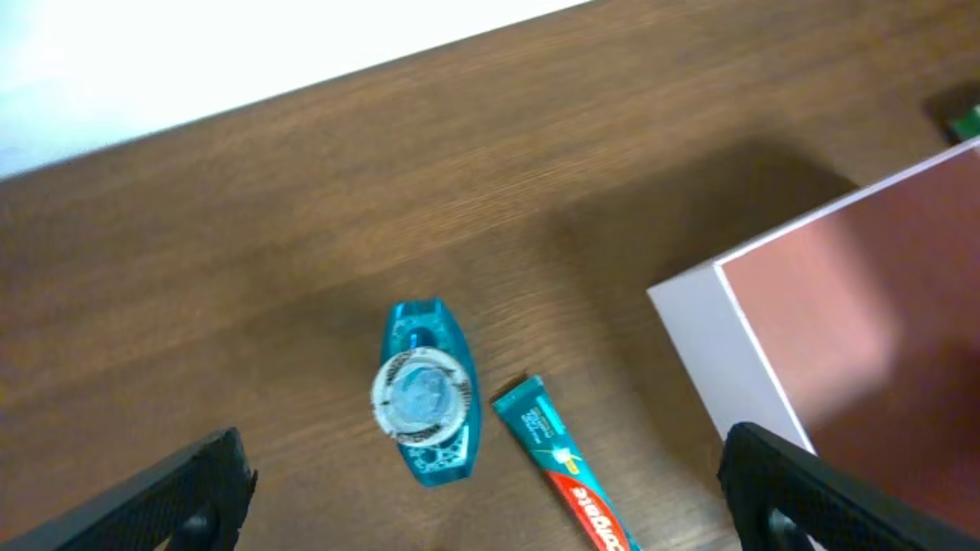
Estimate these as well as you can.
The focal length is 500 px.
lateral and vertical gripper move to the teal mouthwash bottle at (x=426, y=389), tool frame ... left by 2.0 cm; down by 3.0 cm
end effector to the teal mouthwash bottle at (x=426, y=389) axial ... 5.6 cm
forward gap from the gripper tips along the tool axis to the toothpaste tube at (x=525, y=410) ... 17.9 cm
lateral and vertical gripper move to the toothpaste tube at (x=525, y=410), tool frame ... right by 2.3 cm; down by 14.7 cm
